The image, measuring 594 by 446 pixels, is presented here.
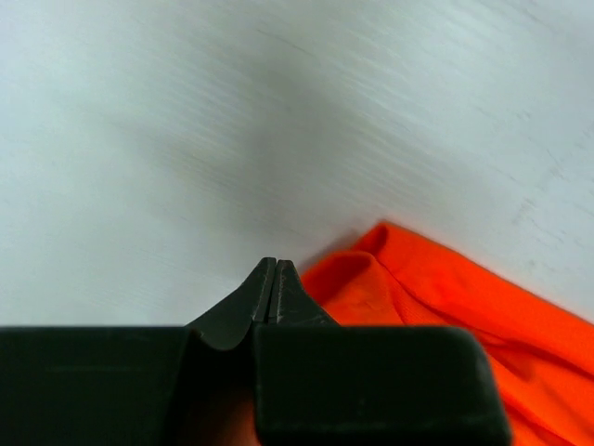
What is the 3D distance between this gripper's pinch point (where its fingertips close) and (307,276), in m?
0.032

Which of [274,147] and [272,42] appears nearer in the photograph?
[272,42]

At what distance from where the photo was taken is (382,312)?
0.549ft

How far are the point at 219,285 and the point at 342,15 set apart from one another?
0.473 ft

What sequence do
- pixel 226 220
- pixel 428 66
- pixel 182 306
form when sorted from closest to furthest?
pixel 428 66
pixel 226 220
pixel 182 306

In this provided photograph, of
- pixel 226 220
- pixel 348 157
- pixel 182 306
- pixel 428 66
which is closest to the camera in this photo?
pixel 428 66

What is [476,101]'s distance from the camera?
0.413ft

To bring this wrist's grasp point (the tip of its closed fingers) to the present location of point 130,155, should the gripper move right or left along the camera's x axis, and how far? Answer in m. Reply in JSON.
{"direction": "left", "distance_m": 0.064}

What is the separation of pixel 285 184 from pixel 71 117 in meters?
0.093

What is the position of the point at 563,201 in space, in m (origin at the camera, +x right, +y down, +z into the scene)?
(0.110, -0.010, 0.145)

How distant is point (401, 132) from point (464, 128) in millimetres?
22

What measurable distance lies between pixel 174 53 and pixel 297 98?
1.82 inches

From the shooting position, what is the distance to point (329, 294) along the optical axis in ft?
0.573

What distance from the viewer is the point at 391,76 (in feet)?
0.408

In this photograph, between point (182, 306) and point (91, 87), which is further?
point (182, 306)

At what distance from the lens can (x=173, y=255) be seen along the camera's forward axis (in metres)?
0.192

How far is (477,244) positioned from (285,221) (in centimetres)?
8.7

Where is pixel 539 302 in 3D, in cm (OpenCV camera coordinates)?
(12.0, 3.6, 17.3)

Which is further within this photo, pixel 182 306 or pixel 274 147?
pixel 182 306

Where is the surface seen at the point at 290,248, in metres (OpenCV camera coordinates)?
(0.000, 0.011, 0.179)

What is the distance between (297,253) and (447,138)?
85 millimetres

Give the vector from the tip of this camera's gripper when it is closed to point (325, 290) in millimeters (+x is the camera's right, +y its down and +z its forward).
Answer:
(22, 14, 25)

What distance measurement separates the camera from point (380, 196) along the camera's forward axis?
0.154 meters

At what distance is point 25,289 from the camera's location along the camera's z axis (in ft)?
0.750

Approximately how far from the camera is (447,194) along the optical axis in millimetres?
149

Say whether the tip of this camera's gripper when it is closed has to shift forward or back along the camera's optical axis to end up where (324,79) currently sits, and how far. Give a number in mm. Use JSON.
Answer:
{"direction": "back", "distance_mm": 22}

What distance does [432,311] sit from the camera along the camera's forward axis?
0.171 meters
